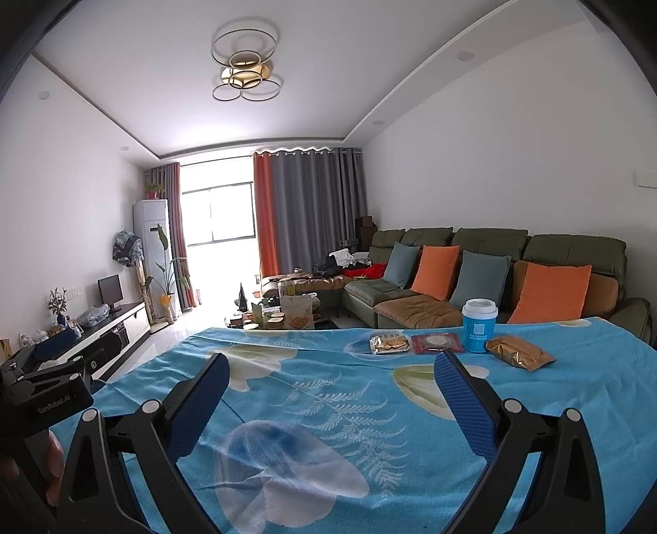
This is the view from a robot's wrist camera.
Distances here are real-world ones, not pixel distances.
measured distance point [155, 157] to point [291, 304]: 330.0 cm
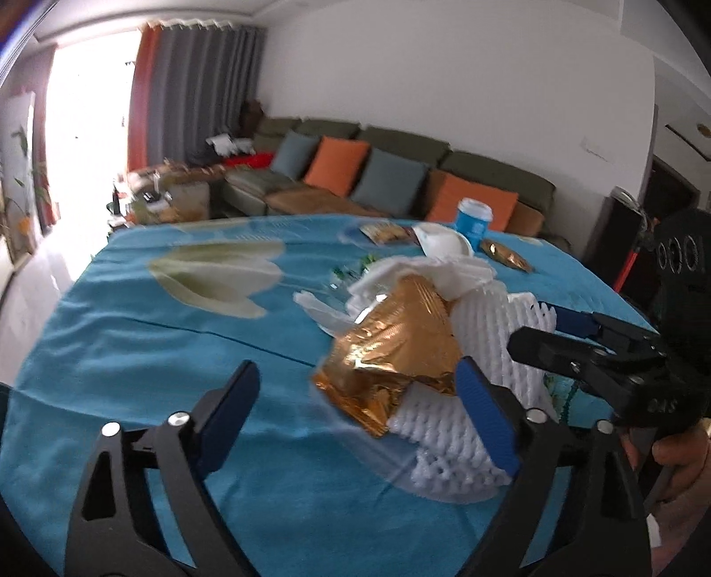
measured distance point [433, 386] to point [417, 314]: 4.3 cm
